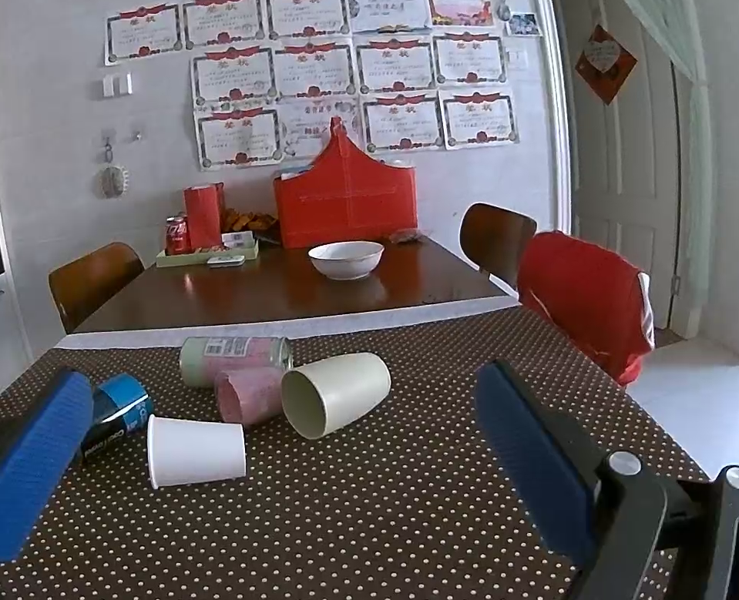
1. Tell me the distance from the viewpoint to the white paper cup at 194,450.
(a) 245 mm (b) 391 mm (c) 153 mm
(b)
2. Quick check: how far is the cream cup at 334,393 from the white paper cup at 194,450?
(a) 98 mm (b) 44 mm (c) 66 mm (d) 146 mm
(d)
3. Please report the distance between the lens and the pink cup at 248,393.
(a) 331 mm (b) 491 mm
(b)
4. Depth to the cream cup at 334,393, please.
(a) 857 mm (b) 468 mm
(b)
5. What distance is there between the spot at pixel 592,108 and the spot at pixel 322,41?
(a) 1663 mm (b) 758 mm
(a)
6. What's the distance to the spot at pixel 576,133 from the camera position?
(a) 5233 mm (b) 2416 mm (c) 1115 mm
(b)
